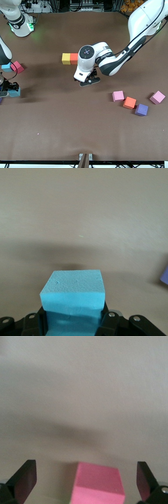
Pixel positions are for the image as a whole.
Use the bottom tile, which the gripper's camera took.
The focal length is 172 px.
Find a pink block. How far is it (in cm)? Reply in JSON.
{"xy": [96, 485], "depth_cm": 20.0}
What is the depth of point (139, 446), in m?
0.249
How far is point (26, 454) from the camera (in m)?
0.246
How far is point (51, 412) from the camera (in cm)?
23.7
